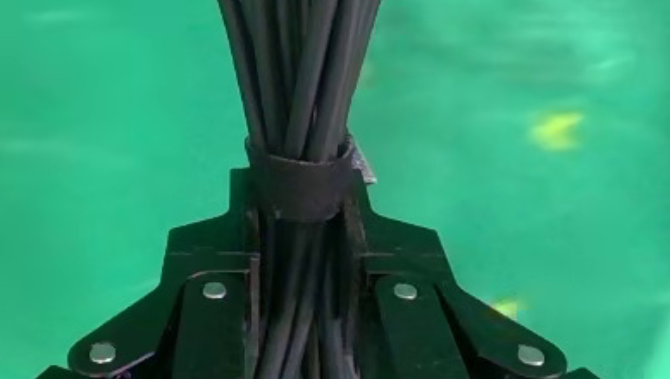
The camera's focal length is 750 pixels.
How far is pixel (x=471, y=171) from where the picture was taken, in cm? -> 23.1 centimeters
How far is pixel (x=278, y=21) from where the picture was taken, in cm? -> 13.6 centimeters
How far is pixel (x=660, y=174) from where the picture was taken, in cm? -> 23.1 centimeters
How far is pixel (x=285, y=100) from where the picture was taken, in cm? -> 14.1 centimeters
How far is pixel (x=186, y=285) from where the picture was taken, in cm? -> 12.2 centimeters
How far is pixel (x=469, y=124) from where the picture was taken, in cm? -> 22.7 centimeters
